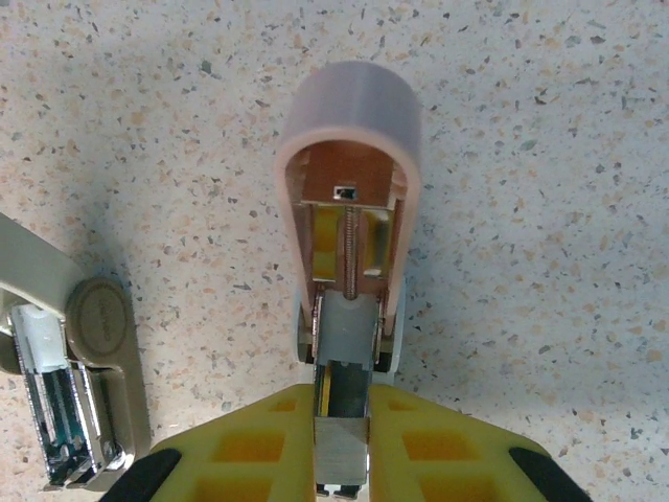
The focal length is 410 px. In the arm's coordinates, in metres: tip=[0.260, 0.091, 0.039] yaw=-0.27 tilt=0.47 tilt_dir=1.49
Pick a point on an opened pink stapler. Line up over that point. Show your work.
Opened pink stapler: at (349, 126)
Where the gripper would land: (343, 402)
Offset right in the image ≈ 0.005 m
Offset up in the image ≈ 0.051 m
Image right, in the arm's axes = (cos(yaw), sin(yaw)) = (cos(-0.27), sin(-0.27)) = (0.964, -0.267)
Image up, in the arm's axes = (-sin(yaw), cos(yaw)) = (0.267, 0.964)
Move = offset right × image right + offset up × image up = 0.005 × (0.964, -0.267) + 0.051 × (0.267, 0.964) = (0.018, 0.048) m
New position = tip + move = (0.260, 0.091) + (0.018, 0.048) = (0.278, 0.139) m
Length of the move = √(0.018² + 0.048²) = 0.051 m
Lined up to begin with (within 0.02 m)? 0.051 ≥ 0.02, so no
